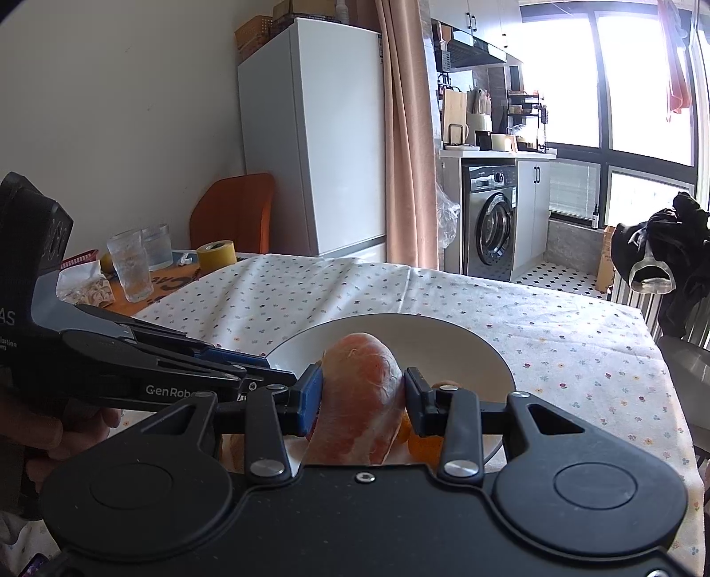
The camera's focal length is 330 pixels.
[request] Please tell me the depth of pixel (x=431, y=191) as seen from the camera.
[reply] 4.3 ft.
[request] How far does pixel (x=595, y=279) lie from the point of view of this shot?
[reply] 6.9 ft.
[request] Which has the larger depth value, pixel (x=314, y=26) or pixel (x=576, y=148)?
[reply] Pixel (x=576, y=148).
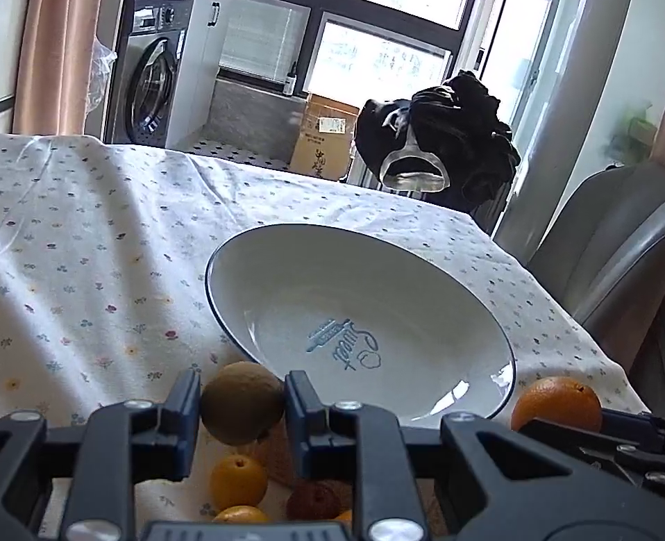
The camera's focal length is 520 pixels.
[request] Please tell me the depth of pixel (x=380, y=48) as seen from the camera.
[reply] 9.1 ft.
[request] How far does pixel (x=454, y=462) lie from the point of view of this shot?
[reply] 0.3 ft.
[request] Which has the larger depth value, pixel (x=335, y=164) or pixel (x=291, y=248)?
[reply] Pixel (x=335, y=164).
